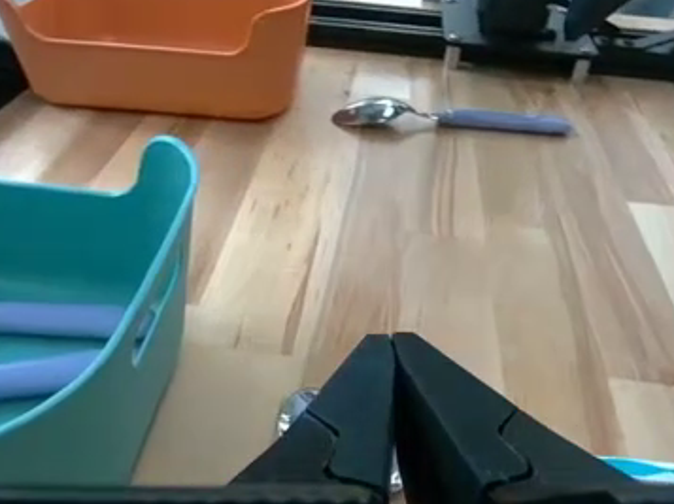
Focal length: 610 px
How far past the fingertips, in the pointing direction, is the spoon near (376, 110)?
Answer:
33.8 centimeters ahead.
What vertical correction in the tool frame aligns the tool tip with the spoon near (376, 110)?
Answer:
Moving 0.6 centimeters up aligns it.
